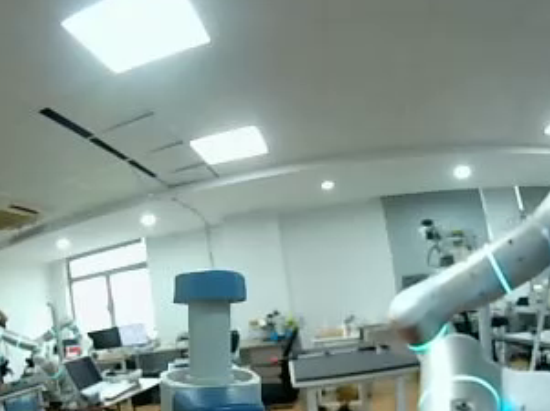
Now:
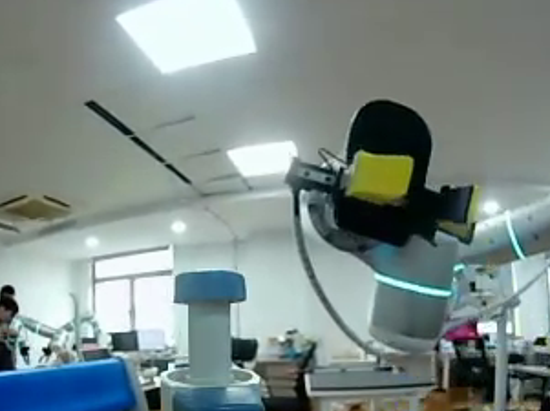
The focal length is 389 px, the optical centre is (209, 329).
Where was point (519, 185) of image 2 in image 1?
[490, 149]
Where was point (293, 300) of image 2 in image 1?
[271, 281]
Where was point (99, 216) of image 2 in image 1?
[68, 218]
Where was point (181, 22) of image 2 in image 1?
[130, 21]
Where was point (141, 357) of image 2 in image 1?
[125, 352]
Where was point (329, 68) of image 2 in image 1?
[288, 51]
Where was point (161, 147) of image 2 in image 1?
[122, 144]
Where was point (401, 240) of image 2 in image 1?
moved
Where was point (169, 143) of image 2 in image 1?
[130, 140]
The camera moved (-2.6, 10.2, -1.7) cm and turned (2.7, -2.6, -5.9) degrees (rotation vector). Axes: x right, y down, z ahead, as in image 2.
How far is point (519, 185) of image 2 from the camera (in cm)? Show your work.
Same point in image 1: (490, 149)
Lens distortion: too large to triangulate
Estimated depth ≈ 312.3 cm
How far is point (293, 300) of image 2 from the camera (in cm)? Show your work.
Same point in image 1: (271, 281)
Lens distortion: small
Without the rotation = (271, 281) rotated by (-2.7, 2.6, 5.9) degrees = (293, 307)
Disparity in y = 307 - 300 = 7 px, too small to triangulate
Estimated depth ≈ 541.8 cm
